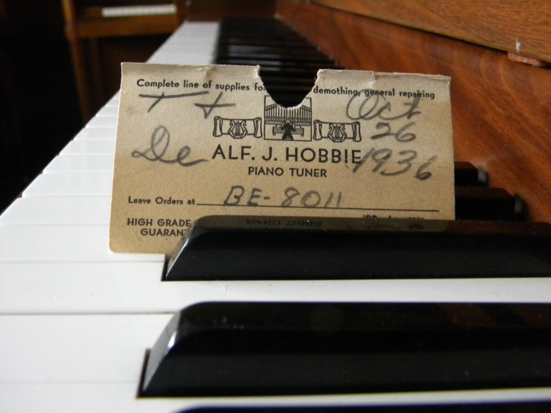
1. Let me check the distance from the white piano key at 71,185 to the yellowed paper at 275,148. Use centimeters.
Between the white piano key at 71,185 and the yellowed paper at 275,148, the distance is 7.4 centimeters.
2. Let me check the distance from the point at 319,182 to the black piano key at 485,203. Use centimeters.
Between the point at 319,182 and the black piano key at 485,203, the distance is 4.9 centimeters.
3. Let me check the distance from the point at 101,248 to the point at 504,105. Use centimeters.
Between the point at 101,248 and the point at 504,105, the distance is 12.3 centimeters.
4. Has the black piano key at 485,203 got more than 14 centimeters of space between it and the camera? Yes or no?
yes
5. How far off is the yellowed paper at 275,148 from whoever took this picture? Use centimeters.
The distance from the camera to the yellowed paper at 275,148 is 22.2 centimeters.
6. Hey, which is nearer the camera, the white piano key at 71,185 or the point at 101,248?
The white piano key at 71,185 and the point at 101,248 differ in depth, and the closer of them is the point at 101,248.
